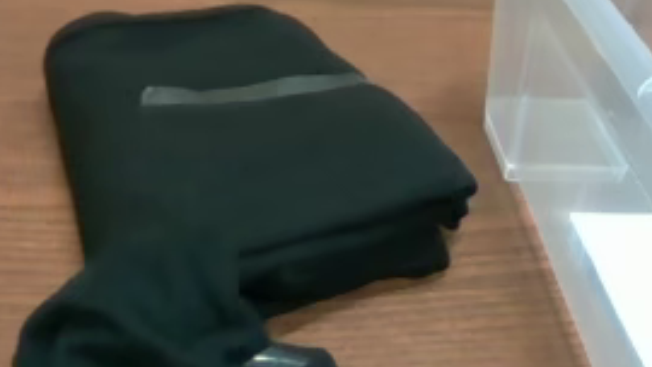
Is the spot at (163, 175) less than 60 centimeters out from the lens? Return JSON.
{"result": true}
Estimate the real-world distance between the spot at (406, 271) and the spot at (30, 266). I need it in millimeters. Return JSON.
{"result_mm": 163}
